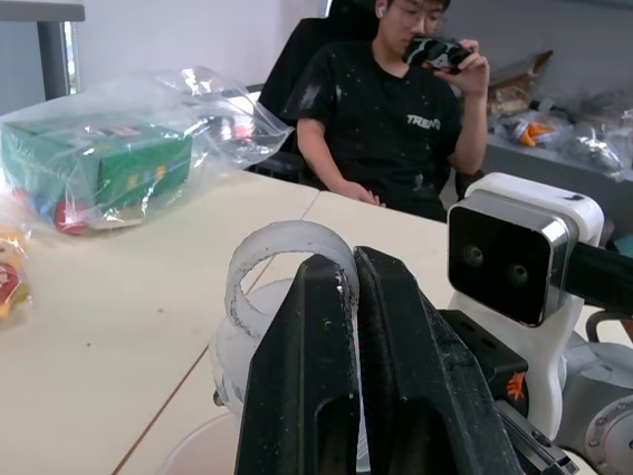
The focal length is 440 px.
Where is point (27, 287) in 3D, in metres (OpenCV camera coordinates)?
(-0.237, 0.041, 0.351)

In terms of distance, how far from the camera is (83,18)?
31.70 inches

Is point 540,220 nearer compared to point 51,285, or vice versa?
point 540,220

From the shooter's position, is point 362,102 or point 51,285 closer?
point 51,285

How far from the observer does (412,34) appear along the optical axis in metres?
1.103

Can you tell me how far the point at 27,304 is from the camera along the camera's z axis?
0.352 metres

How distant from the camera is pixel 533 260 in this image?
14.7 centimetres

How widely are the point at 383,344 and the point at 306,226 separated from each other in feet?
0.111

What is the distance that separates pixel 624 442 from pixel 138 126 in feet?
1.797

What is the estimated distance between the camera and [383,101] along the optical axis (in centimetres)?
116.9

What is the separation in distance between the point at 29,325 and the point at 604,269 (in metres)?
0.374

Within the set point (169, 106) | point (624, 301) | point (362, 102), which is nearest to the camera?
point (624, 301)

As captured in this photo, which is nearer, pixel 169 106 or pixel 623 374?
pixel 623 374

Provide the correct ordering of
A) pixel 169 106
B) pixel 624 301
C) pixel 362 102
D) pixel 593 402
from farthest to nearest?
pixel 362 102 > pixel 169 106 > pixel 593 402 > pixel 624 301

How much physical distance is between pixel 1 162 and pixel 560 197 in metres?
0.530

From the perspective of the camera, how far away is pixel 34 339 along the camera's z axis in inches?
12.75

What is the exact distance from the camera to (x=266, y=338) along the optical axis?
7.1 cm

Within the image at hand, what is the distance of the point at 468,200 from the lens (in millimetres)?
164

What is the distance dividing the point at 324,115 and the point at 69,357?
987mm

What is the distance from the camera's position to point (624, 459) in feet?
0.701

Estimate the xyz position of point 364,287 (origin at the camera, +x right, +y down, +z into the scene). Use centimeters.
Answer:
(0.9, 1.0, 8.4)

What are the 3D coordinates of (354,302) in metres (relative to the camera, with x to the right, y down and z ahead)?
(0.007, 0.013, 0.087)

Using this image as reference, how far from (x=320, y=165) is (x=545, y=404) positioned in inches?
39.79
